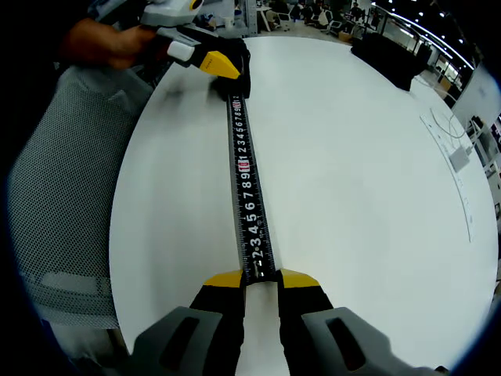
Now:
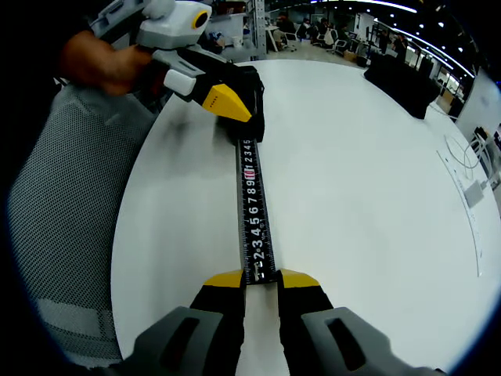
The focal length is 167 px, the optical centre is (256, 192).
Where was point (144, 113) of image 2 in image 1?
[143, 87]
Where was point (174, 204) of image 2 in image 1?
[171, 153]
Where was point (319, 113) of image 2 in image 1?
[303, 79]
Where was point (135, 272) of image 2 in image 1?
[133, 218]
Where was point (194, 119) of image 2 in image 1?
[189, 87]
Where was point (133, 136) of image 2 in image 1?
[132, 107]
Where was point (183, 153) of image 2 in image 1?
[180, 114]
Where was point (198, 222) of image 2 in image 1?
[193, 164]
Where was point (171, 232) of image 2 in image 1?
[169, 176]
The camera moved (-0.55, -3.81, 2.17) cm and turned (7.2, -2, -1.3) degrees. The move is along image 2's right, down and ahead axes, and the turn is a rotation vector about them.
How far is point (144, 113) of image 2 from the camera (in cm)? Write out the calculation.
In image 1: (143, 87)
Lens distortion: too large to triangulate
Depth ≈ 24.9 cm
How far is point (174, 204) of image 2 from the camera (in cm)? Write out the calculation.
In image 1: (171, 153)
Lens distortion: too large to triangulate
Depth ≈ 16.1 cm
